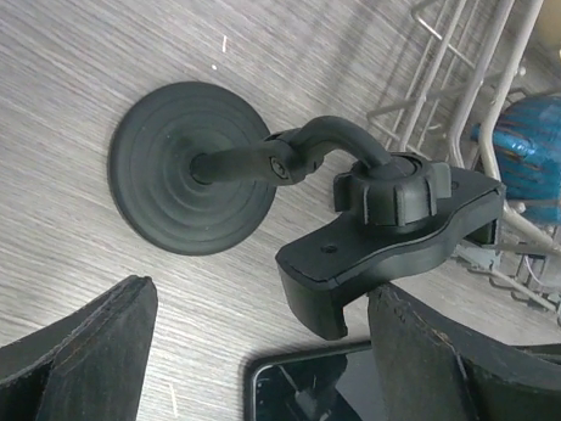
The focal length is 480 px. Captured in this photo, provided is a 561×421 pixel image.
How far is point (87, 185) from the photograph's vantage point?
0.289 meters

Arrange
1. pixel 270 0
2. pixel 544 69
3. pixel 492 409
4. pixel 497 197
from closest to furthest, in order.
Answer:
pixel 492 409, pixel 497 197, pixel 270 0, pixel 544 69

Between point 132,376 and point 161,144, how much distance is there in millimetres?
191

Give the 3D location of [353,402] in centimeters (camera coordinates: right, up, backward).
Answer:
(5.7, -15.0, -36.9)

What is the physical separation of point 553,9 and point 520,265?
0.200 metres

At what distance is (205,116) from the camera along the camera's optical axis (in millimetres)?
304

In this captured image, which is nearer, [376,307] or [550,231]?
[376,307]

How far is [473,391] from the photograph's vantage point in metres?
0.076

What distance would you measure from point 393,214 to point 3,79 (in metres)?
0.241

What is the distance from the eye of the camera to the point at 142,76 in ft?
0.988

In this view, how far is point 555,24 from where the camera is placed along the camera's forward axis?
35.9 cm

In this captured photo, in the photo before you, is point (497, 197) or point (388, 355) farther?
point (497, 197)

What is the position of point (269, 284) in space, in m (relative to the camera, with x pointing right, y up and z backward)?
(-0.008, -0.053, -0.345)

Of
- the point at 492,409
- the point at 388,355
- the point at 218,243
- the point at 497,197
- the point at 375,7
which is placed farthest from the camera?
the point at 375,7

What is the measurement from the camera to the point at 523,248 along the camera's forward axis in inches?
10.76

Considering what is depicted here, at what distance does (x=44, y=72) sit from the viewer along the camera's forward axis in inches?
10.90

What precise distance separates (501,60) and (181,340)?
358mm

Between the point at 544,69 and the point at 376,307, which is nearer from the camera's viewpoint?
the point at 376,307

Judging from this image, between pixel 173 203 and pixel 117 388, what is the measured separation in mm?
194

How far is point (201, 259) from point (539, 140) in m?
0.232

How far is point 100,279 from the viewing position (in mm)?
294

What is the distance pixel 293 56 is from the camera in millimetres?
346

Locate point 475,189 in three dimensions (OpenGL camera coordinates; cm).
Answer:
(6.3, 0.7, -15.6)
